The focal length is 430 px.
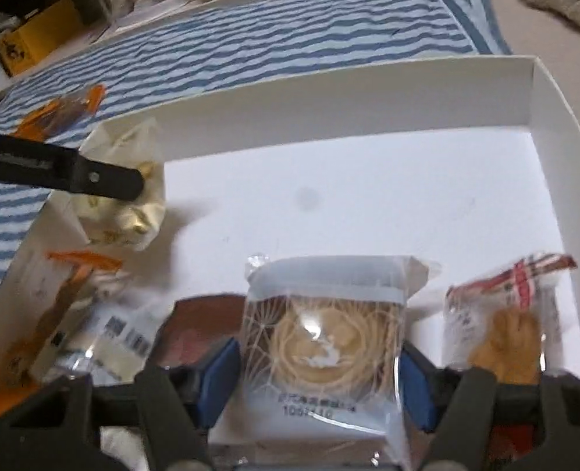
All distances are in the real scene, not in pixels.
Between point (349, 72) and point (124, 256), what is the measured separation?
0.19m

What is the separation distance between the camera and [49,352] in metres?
0.21

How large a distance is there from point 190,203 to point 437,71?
0.601 ft

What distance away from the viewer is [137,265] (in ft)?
0.87

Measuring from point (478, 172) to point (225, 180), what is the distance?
166 millimetres

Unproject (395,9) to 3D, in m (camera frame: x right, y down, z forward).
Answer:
(0.101, -0.224, 0.376)

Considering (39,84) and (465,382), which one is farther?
(39,84)

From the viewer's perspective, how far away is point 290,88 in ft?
0.90

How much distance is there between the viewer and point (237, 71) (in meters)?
0.39

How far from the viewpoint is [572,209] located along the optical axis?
17.8 cm

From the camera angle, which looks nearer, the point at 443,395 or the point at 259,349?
the point at 443,395

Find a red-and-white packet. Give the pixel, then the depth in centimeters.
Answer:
(509, 320), 14.3 centimeters

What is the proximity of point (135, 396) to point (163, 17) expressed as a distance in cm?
61.6

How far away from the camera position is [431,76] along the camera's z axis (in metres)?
0.24

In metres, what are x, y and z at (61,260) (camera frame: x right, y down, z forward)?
(-0.148, 0.015, 0.253)

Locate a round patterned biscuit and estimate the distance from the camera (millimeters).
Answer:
[323,343], 130 millimeters

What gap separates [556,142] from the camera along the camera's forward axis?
197mm

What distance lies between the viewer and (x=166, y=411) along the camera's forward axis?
0.07m

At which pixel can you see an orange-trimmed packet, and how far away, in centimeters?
(68, 300), 23.0 centimeters

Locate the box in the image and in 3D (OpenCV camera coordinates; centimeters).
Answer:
[317, 86], at (1.7, -9.7, 26.9)

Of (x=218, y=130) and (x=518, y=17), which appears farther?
(x=518, y=17)
